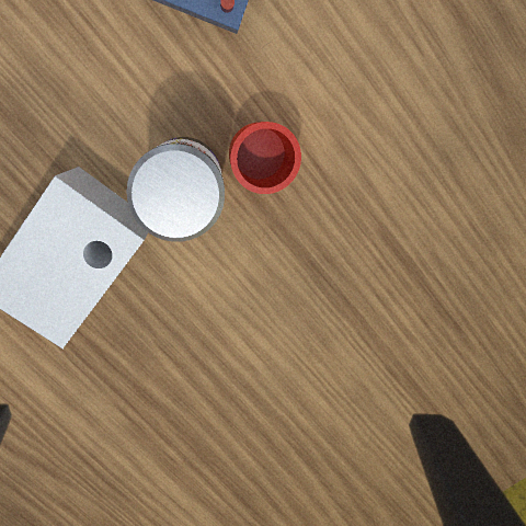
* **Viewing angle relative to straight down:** 18°
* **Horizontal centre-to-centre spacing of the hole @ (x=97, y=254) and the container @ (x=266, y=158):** 0.15m
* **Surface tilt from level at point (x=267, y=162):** 0°
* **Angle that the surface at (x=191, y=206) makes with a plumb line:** 90°
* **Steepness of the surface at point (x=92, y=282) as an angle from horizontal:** 0°
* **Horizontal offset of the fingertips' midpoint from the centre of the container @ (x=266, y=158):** 0.05m
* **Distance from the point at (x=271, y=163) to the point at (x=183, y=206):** 0.14m
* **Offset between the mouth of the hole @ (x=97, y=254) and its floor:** 0.05m
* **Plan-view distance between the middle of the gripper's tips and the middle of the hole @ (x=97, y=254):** 0.10m
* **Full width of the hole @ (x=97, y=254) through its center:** 0.02m
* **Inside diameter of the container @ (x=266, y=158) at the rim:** 0.05m
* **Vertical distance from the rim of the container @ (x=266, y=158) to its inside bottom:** 0.05m
